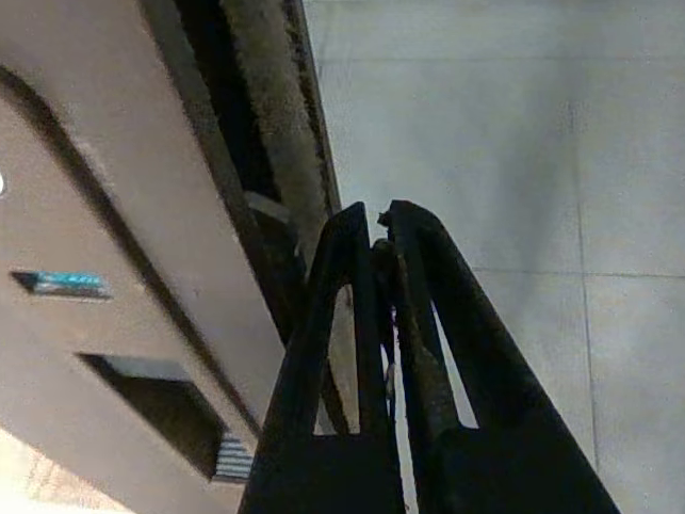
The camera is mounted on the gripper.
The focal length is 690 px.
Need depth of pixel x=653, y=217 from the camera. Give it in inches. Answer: Close to 50.7 in.
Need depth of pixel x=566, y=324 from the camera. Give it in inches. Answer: That's 47.8 in.
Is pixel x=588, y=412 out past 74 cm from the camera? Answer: yes
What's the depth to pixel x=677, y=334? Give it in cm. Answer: Close to 117.4 cm.
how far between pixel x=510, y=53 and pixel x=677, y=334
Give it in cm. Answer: They're about 70.8 cm apart.
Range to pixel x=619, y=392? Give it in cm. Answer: It's about 114.3 cm away.
